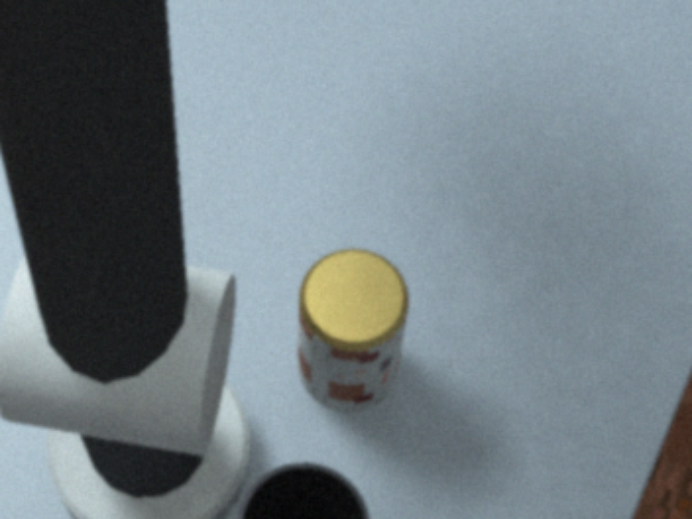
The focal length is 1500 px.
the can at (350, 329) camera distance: 88.4 centimetres
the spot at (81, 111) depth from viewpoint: 56.1 centimetres
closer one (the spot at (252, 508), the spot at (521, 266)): the spot at (252, 508)
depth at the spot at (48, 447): 94.1 centimetres
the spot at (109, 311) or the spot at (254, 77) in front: the spot at (109, 311)
